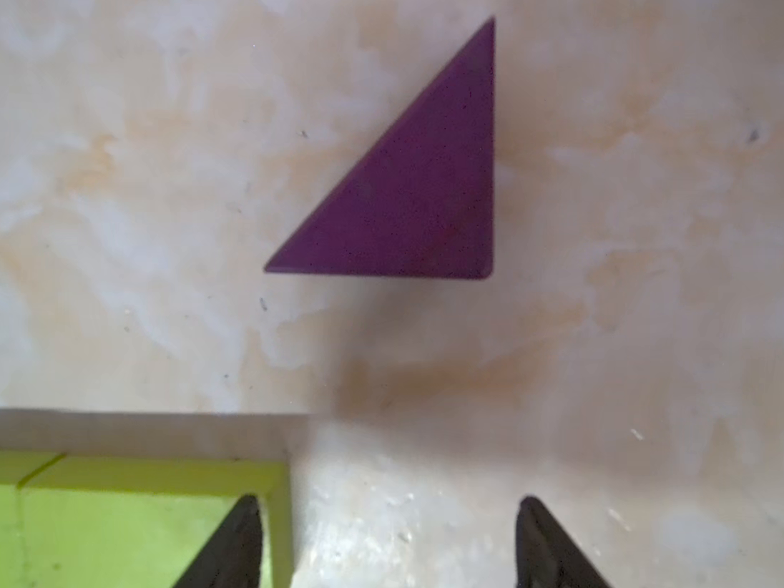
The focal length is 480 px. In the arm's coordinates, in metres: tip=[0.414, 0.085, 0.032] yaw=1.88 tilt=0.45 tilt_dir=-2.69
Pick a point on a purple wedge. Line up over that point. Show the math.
Purple wedge: pixel (424, 190)
Spot straight below the gripper: (388, 476)
Gap right in the image ≈ 0.007 m
Gap up in the image ≈ 0.062 m
Image right, in the arm's axes = (cos(yaw), sin(yaw)) = (cos(1.88), sin(1.88)) = (-0.304, 0.953)
Image up, in the arm's axes = (-sin(yaw), cos(yaw)) = (-0.953, -0.304)
Move = gap right × image right + gap up × image up = 0.007 × (-0.304, 0.953) + 0.062 × (-0.953, -0.304) = (-0.061, -0.012) m
New position = tip + move = (0.414, 0.085) + (-0.061, -0.012) = (0.353, 0.073) m
Distance to move = √((-0.061)² + (-0.012)²) = 0.062 m
Lined up before moving (within 0.02 m)? 0.062 ≥ 0.02, so no
